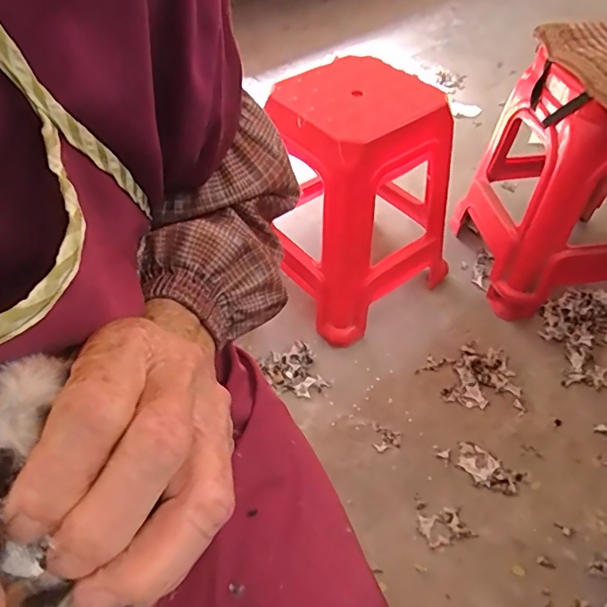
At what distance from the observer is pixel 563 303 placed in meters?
1.221

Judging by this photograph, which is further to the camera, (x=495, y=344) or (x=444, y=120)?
(x=495, y=344)

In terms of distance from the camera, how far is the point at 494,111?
184.4 cm

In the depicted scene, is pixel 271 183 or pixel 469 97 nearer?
pixel 271 183

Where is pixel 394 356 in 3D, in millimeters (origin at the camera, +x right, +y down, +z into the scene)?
(213, 124, 1165)

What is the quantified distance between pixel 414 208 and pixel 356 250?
289 millimetres

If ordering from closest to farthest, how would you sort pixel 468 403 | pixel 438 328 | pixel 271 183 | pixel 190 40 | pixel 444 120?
pixel 190 40 → pixel 271 183 → pixel 444 120 → pixel 468 403 → pixel 438 328

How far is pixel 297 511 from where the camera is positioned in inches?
13.39

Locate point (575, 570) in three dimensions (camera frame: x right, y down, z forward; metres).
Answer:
(0.470, 0.462, 0.864)

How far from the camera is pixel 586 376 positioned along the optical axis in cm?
111.5

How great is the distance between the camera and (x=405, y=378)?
1.132 metres

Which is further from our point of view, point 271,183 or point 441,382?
point 441,382

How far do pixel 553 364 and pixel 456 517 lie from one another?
17.37 inches

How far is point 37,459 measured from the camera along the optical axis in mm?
133

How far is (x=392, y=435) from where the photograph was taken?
3.382 ft

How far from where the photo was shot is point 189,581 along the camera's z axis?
31.4 cm

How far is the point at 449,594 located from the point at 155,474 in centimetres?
89.3

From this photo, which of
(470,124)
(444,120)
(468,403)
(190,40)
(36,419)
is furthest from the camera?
(470,124)

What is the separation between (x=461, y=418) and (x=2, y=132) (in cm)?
103.8

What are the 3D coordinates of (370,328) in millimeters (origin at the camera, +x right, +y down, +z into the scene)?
(160, 61, 1205)

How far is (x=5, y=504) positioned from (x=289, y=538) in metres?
0.228

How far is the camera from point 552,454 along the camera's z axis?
100.5 cm

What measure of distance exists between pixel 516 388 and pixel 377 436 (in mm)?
332
